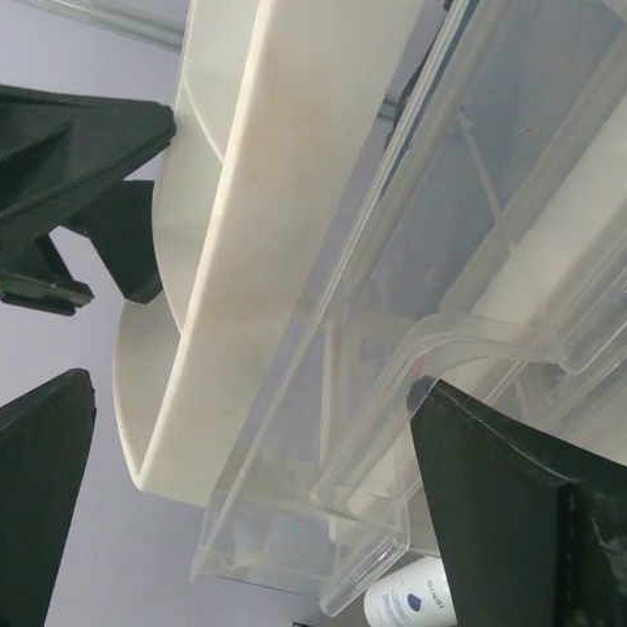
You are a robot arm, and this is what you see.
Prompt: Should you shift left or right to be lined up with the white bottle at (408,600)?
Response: Right.

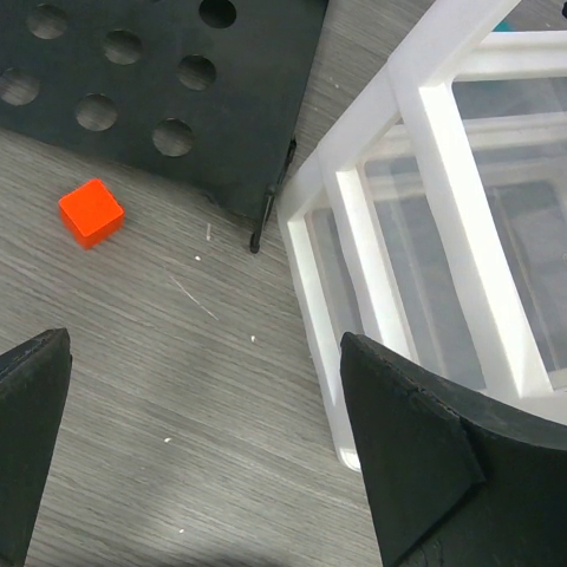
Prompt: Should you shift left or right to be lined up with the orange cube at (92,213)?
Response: Left.

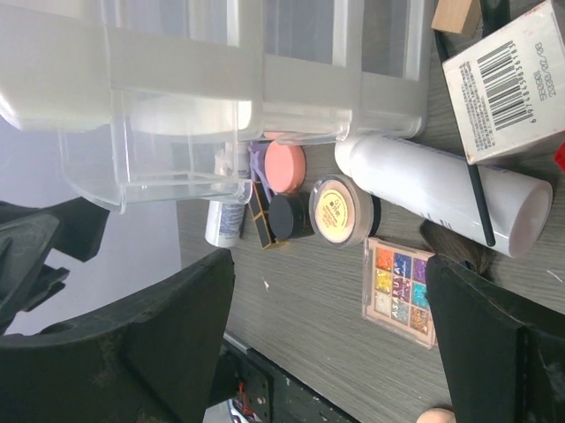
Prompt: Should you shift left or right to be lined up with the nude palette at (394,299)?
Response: Right.

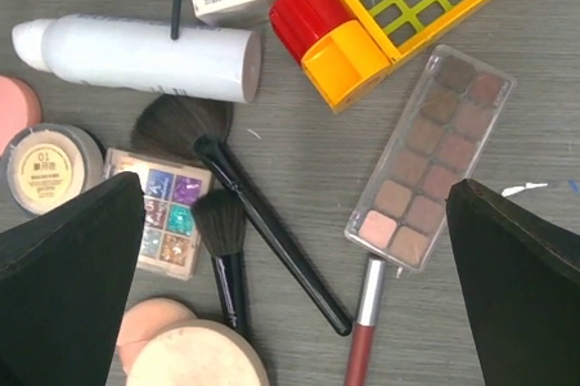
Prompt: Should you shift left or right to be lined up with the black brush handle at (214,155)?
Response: Left.

